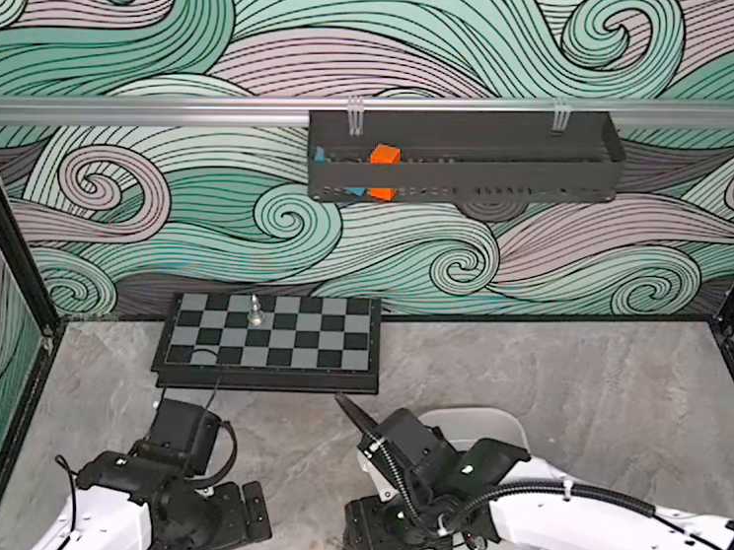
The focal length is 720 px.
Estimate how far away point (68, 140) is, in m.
1.022
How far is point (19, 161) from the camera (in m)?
1.049
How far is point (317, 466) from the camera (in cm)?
104.1
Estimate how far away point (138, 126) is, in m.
1.015
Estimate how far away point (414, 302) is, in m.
1.258
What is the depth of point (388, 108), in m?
0.956
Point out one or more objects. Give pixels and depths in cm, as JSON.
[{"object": "black chessboard", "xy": [311, 343], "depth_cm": 115.3}, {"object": "orange block in tray", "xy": [381, 153], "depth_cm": 88.9}]
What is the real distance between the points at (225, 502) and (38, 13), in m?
0.644
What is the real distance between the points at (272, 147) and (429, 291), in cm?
36.8
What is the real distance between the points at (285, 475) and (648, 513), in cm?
60.0
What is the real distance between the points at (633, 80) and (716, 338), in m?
0.494
